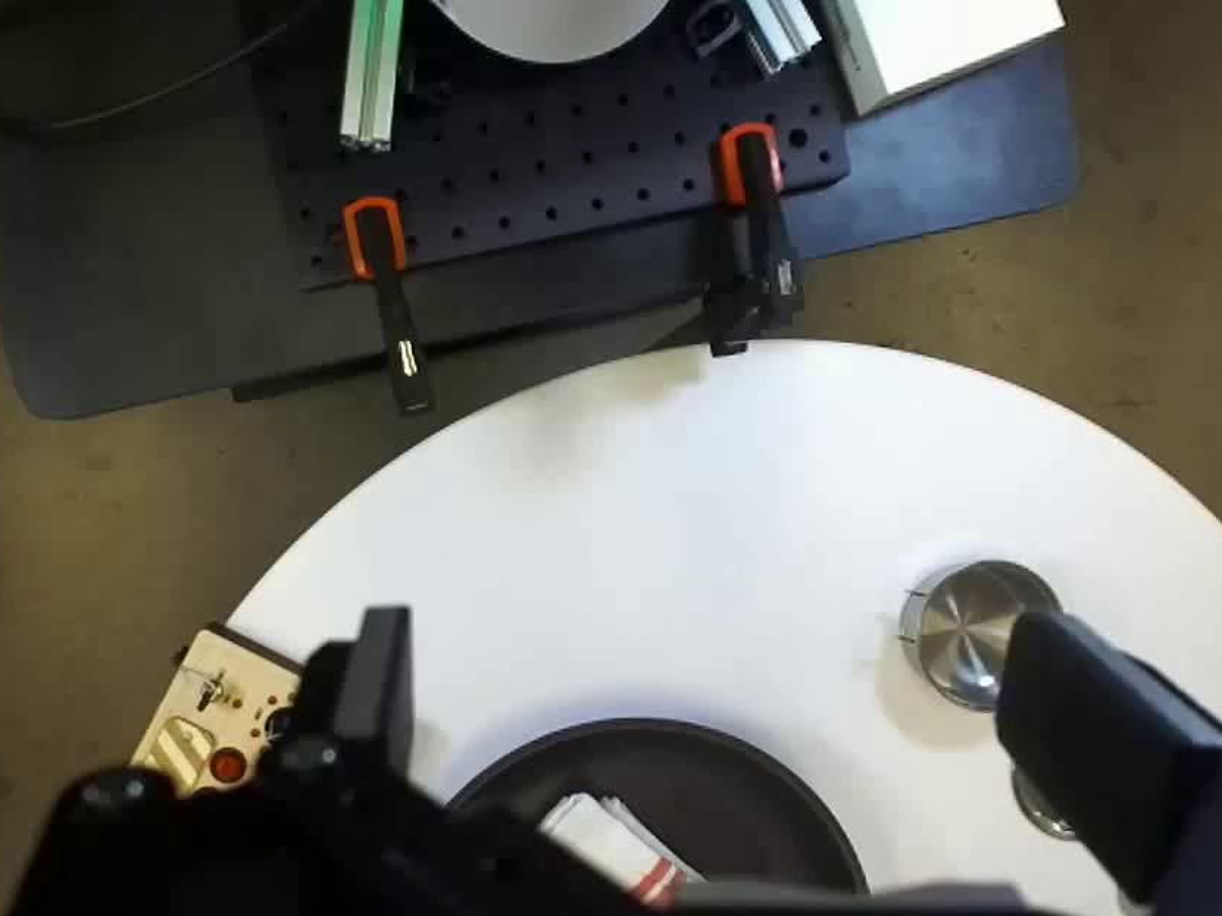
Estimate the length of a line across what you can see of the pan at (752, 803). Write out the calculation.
Actual size: about 22.0 cm
Edge pixels: (516, 748), (849, 841)
Apparent size = sqrt((849 - 516)^2 + (841 - 748)^2) = 346 px
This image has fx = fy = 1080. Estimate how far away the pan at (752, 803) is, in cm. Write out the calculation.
Distance = focal length * actual size / apparent size = 1080 * 22.0 / 346 = 68.7 cm
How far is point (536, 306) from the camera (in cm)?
64.9
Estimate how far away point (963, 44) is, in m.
0.61
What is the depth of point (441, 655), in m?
0.72
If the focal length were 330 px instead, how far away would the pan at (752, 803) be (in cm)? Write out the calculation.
Distance = focal length * actual size / apparent size = 330 * 22.0 / 346 = 21.0 cm
